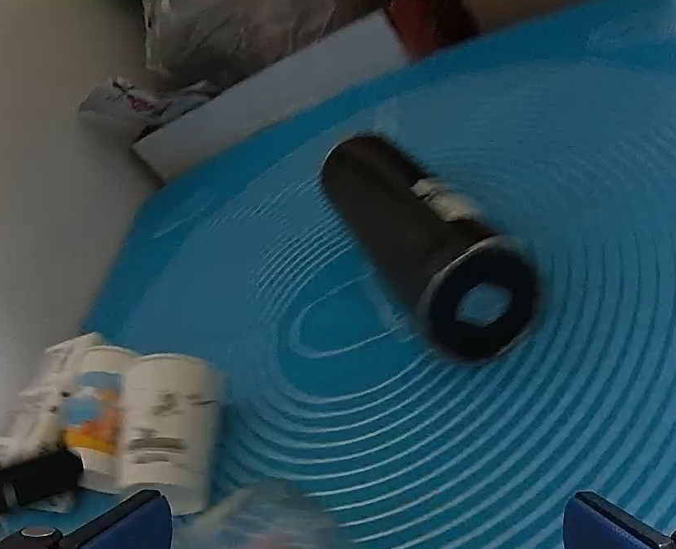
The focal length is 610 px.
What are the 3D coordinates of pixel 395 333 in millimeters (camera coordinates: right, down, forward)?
(33, 34, 351)

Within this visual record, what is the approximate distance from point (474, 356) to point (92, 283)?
19.35 inches

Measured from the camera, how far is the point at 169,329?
0.497 meters

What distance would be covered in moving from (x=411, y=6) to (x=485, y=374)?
1.536 ft

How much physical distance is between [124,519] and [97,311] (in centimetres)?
54.7

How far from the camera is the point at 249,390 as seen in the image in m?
0.385

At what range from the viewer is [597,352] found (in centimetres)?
26.8

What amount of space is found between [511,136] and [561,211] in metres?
0.103

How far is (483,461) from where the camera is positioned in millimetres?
262

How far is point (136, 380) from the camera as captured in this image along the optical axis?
0.345 metres

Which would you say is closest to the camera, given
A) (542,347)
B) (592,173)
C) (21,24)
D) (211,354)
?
(542,347)

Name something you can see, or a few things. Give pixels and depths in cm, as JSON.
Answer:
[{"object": "blue mat", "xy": [665, 354], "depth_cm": 24.7}]

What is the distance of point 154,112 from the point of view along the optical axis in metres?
0.683

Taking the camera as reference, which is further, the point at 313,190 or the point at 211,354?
the point at 313,190

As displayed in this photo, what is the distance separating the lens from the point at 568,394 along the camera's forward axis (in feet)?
0.856

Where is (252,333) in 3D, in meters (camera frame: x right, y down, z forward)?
(-0.061, 0.041, 0.429)

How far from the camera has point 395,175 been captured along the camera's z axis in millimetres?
346

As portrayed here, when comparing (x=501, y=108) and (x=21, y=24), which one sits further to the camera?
(x=21, y=24)
